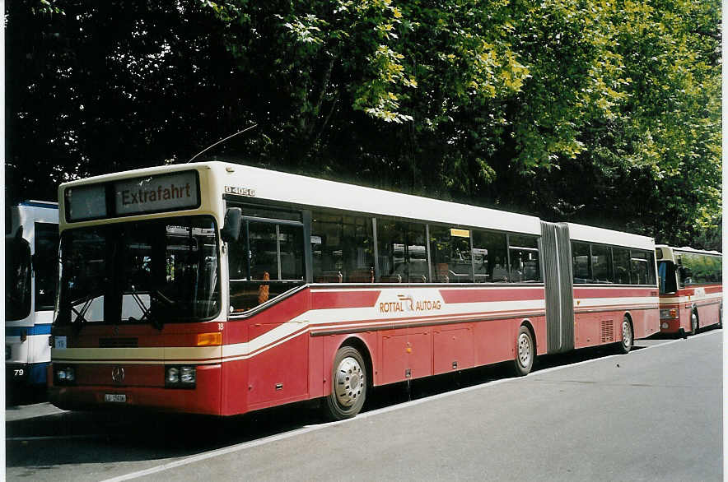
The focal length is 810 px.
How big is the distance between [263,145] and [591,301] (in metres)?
8.30

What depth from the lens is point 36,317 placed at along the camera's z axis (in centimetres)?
1260

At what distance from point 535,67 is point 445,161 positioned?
3282 mm

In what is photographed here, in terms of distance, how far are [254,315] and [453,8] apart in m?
9.98

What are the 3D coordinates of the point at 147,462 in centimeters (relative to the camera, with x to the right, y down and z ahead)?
(-206, 212, 772)

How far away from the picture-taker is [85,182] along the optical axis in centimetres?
919

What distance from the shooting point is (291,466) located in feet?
24.1

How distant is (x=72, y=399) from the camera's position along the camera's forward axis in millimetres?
8797

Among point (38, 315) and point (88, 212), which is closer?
point (88, 212)

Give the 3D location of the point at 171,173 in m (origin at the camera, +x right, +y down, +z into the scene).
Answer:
(-2.04, -0.71, 8.57)

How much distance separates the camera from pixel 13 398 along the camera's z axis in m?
13.1

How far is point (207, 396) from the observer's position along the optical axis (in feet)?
26.5

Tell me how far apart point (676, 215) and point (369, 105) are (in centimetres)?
2020

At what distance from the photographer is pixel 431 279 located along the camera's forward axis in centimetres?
1248

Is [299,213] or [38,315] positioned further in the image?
[38,315]

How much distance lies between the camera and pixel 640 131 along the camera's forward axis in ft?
83.3

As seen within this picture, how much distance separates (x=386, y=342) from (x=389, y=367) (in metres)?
0.35

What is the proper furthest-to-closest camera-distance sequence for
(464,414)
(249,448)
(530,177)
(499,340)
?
(530,177), (499,340), (464,414), (249,448)

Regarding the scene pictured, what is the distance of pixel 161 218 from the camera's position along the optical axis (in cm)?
855

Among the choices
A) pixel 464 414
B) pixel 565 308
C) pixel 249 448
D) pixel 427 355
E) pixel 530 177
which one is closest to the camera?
pixel 249 448

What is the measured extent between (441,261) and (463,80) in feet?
16.8

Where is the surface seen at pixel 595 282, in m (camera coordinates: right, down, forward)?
(5.44, 0.98, 19.05)
